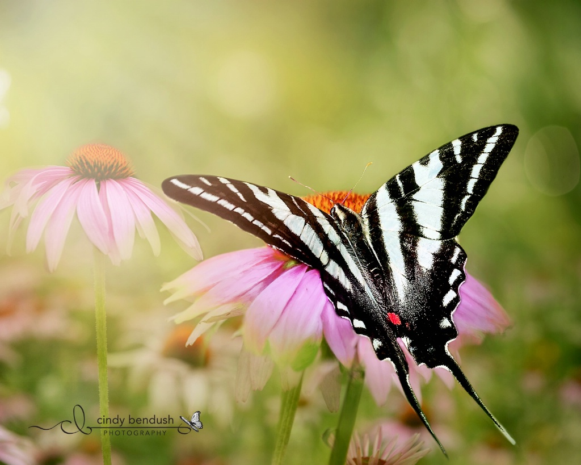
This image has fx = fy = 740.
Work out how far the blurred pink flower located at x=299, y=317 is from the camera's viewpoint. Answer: ~14.3 centimetres
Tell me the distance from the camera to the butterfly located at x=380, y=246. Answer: ~15.8 centimetres
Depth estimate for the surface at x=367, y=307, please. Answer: ~15.0 centimetres
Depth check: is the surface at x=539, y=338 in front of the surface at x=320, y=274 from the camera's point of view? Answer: no
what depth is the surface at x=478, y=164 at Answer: ~15.5 centimetres
